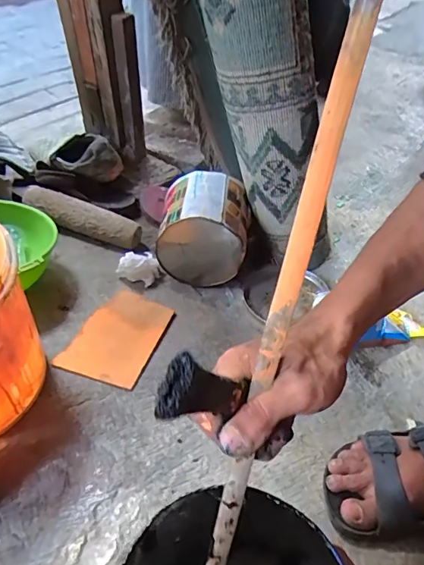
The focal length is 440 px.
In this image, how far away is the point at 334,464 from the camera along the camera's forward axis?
505mm

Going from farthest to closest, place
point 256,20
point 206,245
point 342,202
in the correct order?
point 342,202
point 206,245
point 256,20

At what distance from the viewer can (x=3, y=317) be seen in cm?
44.4

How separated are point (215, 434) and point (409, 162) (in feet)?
3.38

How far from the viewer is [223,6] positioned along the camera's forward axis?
1.868 feet

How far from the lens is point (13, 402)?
1.680ft

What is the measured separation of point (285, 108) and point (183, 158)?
1.408ft

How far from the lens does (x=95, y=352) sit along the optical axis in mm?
625

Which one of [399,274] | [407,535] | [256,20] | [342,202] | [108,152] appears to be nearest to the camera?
[399,274]

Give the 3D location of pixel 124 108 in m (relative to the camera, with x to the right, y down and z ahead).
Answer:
(-0.173, -0.346, 0.876)

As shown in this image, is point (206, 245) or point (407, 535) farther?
point (206, 245)

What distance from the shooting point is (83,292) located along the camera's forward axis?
0.73 meters

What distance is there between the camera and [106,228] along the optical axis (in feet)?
2.68

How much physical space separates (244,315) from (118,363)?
234 millimetres

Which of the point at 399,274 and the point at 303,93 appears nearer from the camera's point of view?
the point at 399,274

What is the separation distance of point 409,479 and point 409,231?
0.27m

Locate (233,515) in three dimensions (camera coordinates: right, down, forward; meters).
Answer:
(0.015, 0.164, 0.315)

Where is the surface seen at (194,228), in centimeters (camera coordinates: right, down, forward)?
(-2.8, -8.6, 70.9)

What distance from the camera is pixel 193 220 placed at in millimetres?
692

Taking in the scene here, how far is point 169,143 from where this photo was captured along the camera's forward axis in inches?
42.10

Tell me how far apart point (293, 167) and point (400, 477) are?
458 mm

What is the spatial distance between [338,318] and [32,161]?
33.81 inches

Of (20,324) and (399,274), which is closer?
(399,274)
